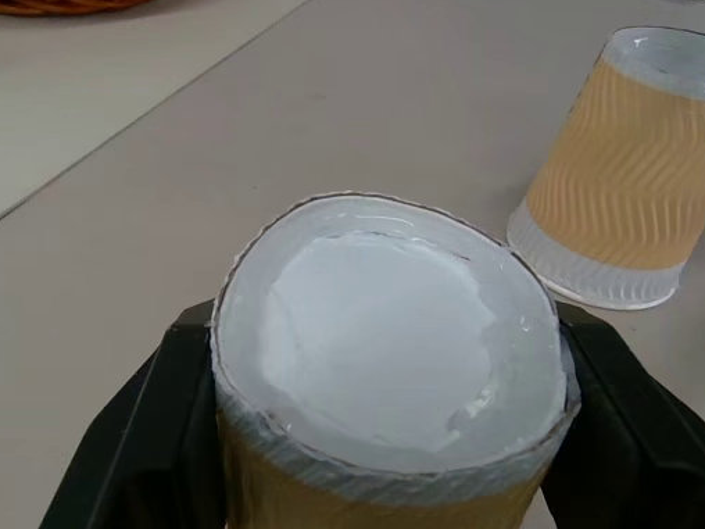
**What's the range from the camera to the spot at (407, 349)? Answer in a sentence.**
Seen from the camera, the spot at (407, 349) lies at a depth of 7.2 centimetres.

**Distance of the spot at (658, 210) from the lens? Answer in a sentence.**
The z-distance from the camera to the spot at (658, 210) is 19.3 centimetres.

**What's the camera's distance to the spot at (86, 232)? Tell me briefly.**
The scene depth at the spot at (86, 232) is 21.7 centimetres.

